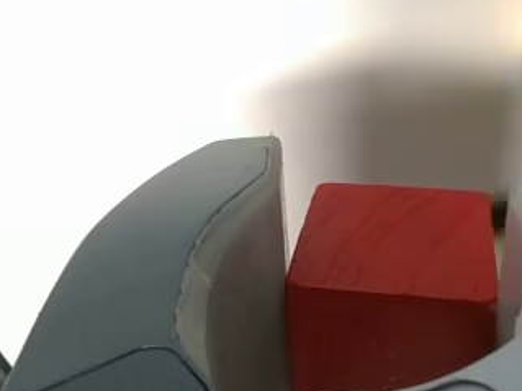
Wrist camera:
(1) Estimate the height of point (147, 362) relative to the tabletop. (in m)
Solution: Its height is 0.143 metres.
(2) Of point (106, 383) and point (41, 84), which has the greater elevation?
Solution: Point (106, 383) is higher.
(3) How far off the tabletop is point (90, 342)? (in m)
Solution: It's 0.140 metres up.
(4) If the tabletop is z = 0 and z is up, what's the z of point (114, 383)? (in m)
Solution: Its height is 0.146 metres.
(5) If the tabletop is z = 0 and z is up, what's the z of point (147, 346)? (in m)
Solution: Its height is 0.140 metres.
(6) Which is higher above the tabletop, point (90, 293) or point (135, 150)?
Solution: It's point (90, 293).
